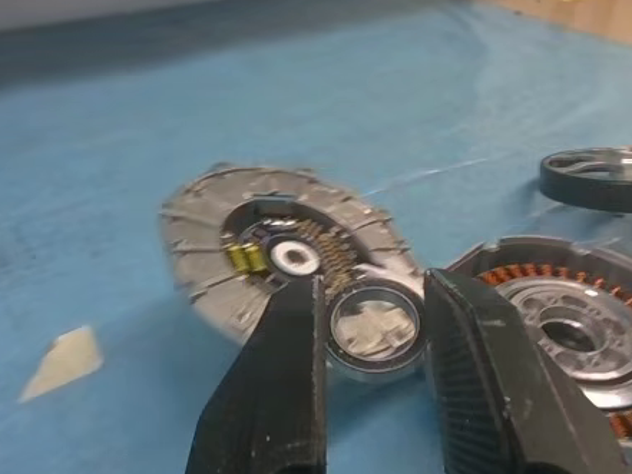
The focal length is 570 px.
Operator: what depth is the spot at pixel (16, 380) at
Measure in centimetres.
Robot: 20.5
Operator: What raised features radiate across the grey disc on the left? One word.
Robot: ribs
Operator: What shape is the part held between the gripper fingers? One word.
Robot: round
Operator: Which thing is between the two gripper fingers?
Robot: a small dark-rimmed ring
Operator: Report the depth value at the spot at pixel (626, 176). Measure in centimetres.
Robot: 27.2
Operator: Is the spot at pixel (576, 440) at a shallower depth than the spot at pixel (317, 146)?
Robot: yes
